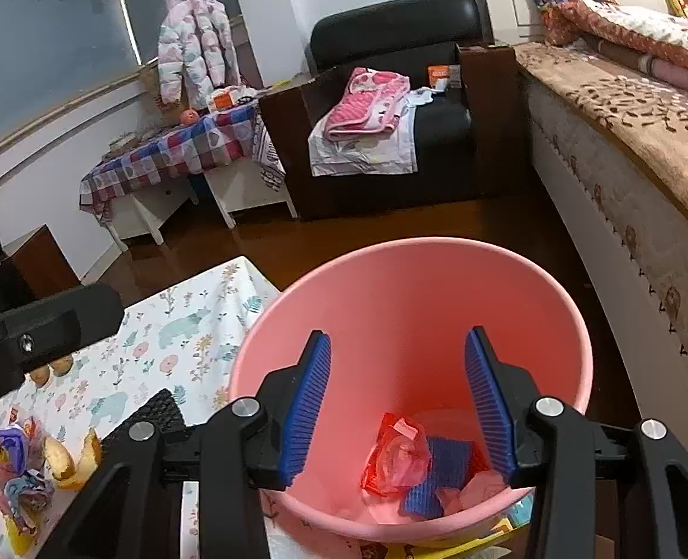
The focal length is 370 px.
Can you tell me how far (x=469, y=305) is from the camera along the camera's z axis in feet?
0.928

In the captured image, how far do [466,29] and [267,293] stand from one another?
150.6 centimetres

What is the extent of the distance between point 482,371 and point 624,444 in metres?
0.046

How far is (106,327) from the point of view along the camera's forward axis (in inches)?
4.07

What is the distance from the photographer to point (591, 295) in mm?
757

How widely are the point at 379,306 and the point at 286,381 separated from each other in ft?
0.719

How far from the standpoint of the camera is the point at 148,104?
2.098m

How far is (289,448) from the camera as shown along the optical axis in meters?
0.077

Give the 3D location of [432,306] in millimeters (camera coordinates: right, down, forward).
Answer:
(74, 24, 303)

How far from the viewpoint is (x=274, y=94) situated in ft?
3.810

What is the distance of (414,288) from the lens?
301 mm

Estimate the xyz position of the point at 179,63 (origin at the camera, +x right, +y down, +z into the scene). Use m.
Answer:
(-0.794, -0.942, 1.339)

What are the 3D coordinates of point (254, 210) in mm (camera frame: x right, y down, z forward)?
(-449, -332, 1762)

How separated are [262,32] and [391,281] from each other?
1.839 m

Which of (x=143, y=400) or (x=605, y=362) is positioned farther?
(x=605, y=362)

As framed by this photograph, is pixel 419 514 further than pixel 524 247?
No

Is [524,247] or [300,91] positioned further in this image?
[300,91]

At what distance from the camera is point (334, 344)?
309 mm

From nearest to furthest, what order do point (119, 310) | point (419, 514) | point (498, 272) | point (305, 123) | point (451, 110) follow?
point (119, 310) < point (498, 272) < point (419, 514) < point (451, 110) < point (305, 123)

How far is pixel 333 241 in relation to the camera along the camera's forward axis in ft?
4.361

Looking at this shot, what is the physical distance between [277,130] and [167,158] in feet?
1.934

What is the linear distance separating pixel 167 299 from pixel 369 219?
1.047 meters

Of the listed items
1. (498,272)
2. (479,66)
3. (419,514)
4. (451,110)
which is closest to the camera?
(498,272)
